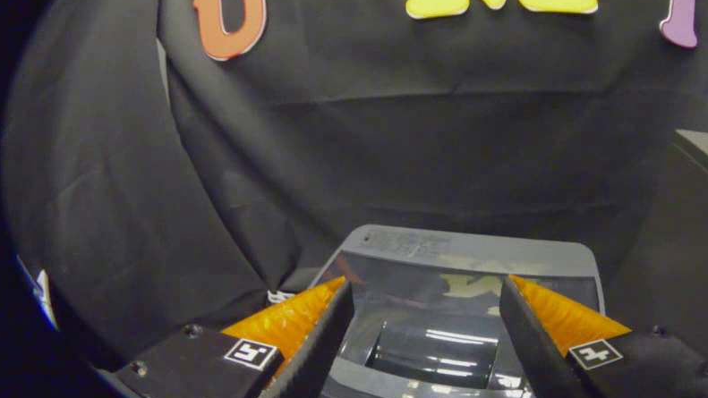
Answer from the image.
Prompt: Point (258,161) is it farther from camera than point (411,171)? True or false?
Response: True

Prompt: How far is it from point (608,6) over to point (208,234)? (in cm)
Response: Around 133.0 cm, point to point.

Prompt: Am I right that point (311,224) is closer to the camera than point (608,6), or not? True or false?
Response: False

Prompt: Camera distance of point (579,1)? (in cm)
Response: Point (579,1) sits about 26.1 cm away.

